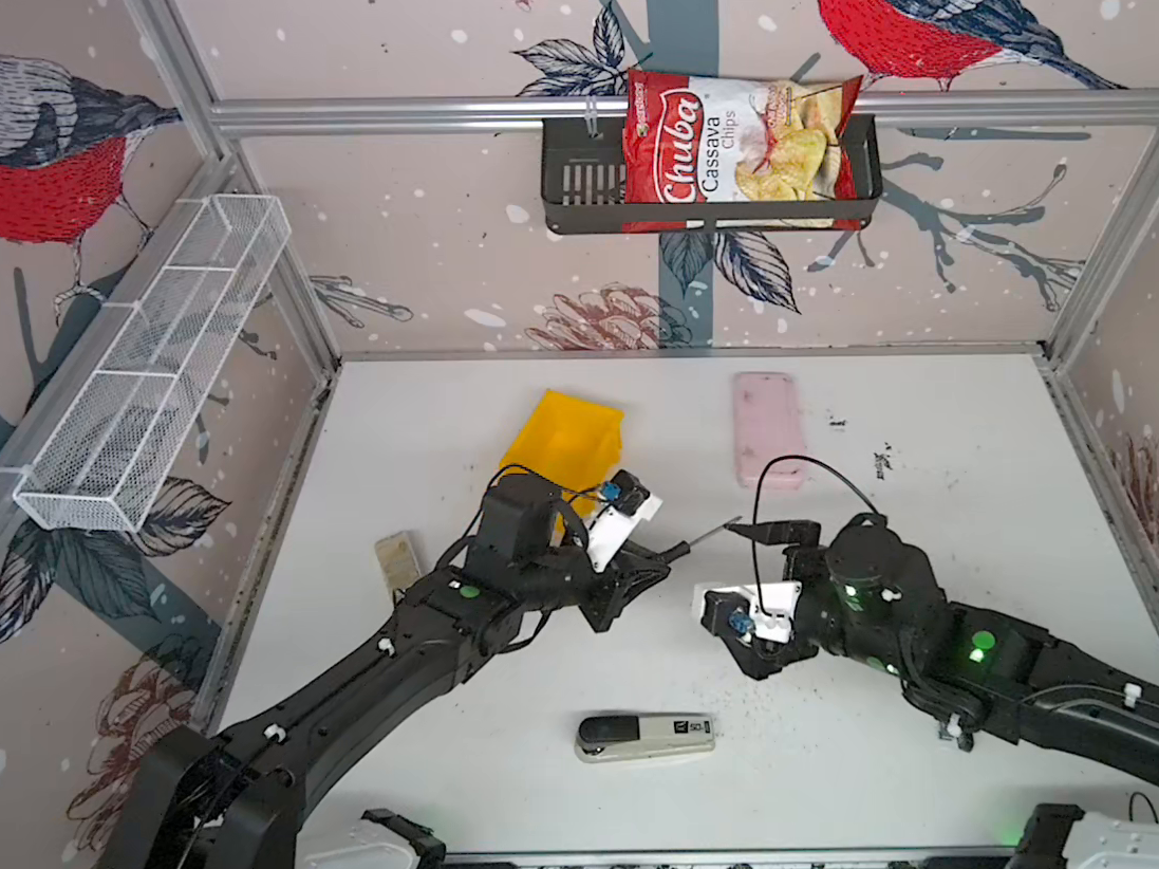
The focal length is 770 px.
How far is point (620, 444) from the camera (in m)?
1.07
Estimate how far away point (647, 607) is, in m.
0.79
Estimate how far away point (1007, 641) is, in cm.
55.6
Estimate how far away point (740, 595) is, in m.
0.63
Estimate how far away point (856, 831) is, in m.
0.81
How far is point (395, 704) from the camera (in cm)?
52.7
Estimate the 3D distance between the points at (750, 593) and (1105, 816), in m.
0.43
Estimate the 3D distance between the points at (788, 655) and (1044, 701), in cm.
21.6
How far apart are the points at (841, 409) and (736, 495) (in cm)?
22.0
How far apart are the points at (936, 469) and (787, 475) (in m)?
0.22
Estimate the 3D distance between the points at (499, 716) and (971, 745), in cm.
52.3
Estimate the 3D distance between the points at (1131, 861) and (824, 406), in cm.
69.0
